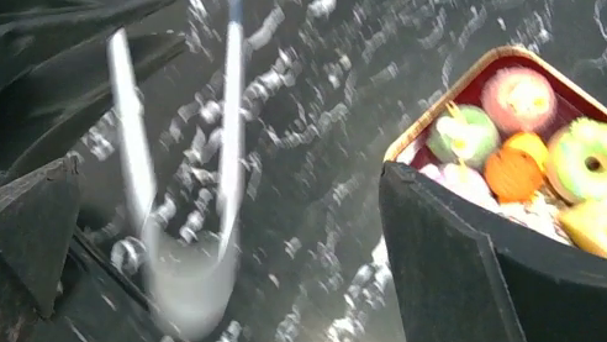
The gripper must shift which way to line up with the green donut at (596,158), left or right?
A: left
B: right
B
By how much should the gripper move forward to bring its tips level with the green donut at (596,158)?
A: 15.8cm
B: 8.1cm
A
